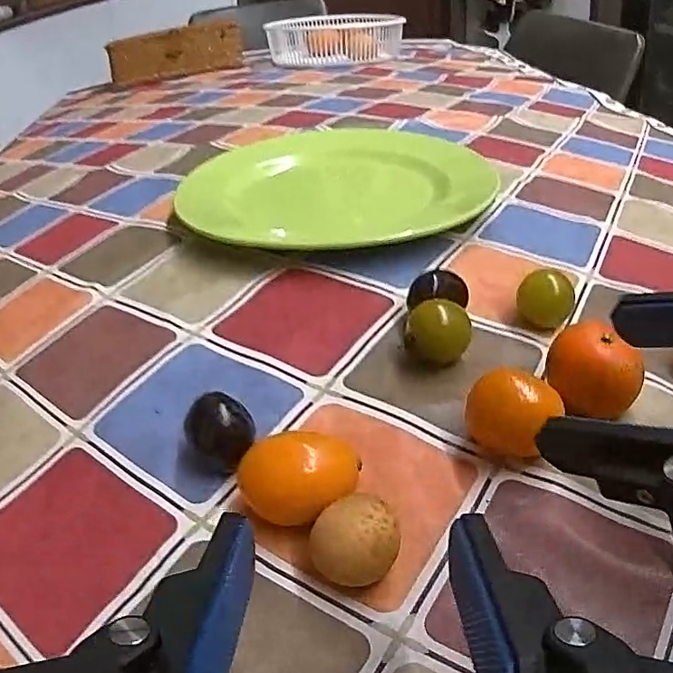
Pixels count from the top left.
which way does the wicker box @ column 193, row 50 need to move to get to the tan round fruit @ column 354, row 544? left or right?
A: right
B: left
A: right
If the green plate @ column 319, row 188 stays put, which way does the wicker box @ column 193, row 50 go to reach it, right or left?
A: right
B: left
A: right
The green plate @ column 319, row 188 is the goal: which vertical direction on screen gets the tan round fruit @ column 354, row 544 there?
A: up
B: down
A: up
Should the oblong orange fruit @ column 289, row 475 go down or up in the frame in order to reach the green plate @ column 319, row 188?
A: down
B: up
B: up
